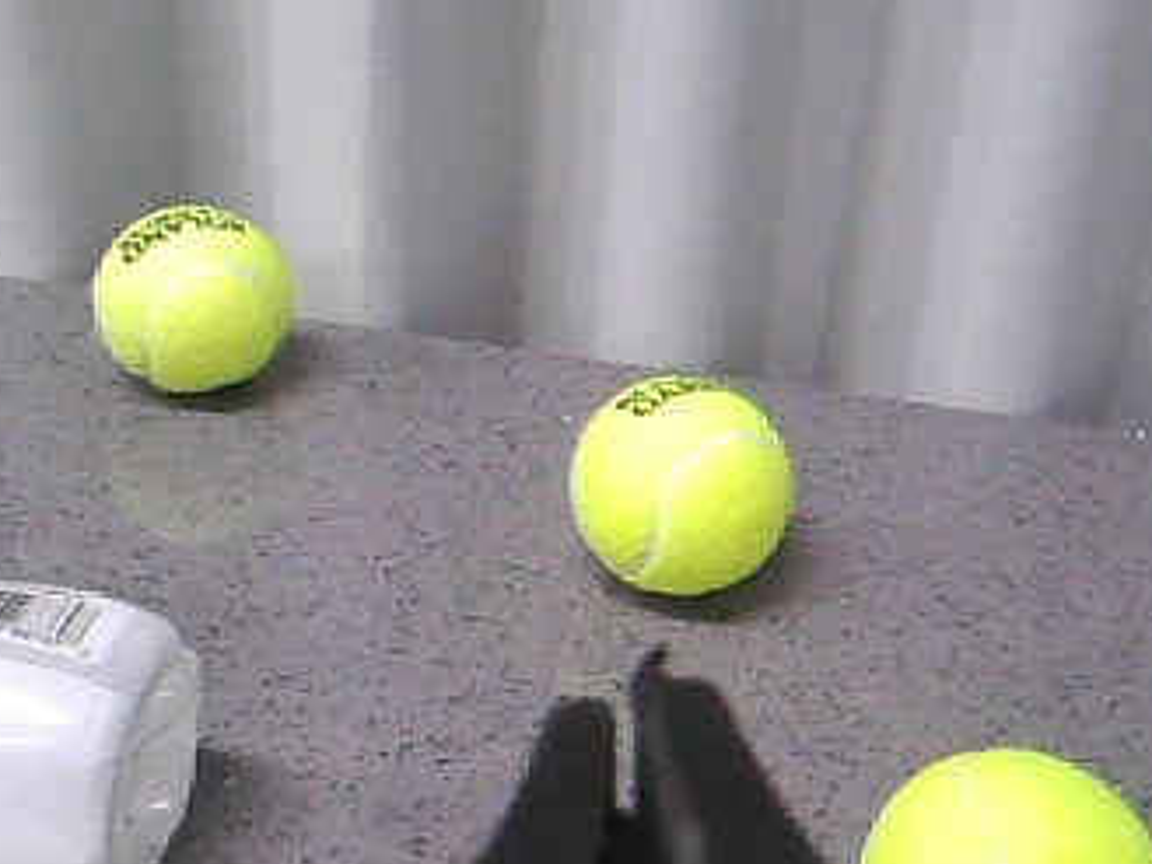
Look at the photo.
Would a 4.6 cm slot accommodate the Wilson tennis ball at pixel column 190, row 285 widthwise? nope
